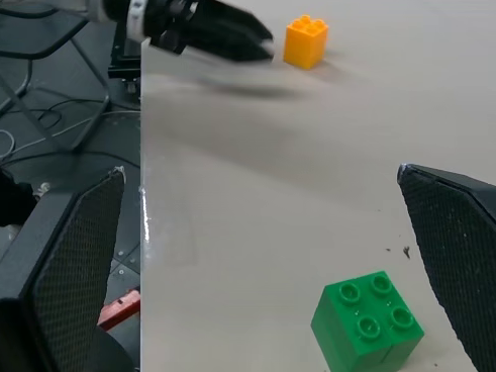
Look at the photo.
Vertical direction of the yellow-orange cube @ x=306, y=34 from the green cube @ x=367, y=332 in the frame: up
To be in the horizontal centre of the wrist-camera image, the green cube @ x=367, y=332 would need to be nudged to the left.
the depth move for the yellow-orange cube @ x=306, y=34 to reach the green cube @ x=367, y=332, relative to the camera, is closer
